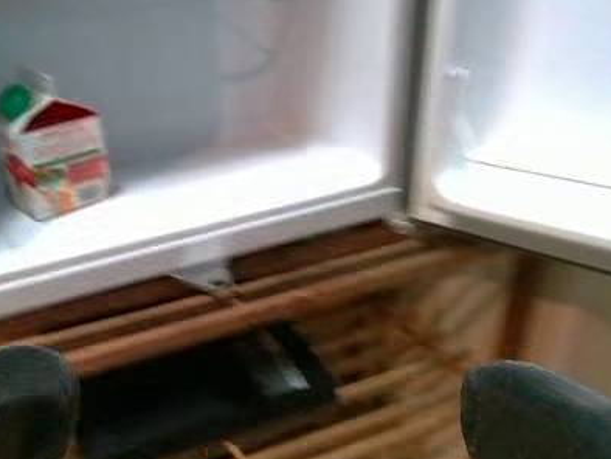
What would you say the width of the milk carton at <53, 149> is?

Around 8.2 centimeters.

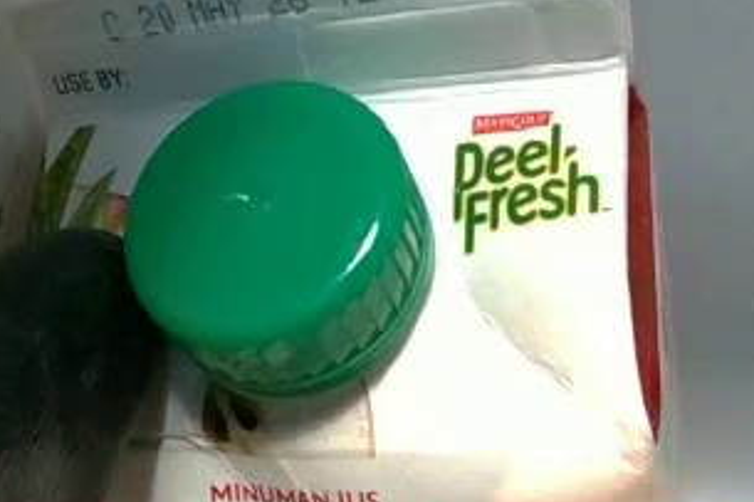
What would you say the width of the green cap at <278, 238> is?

Around 2.5 centimeters.

